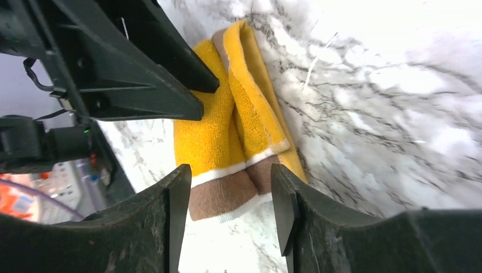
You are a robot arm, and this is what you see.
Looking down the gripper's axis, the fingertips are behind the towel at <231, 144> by 0.03 m.
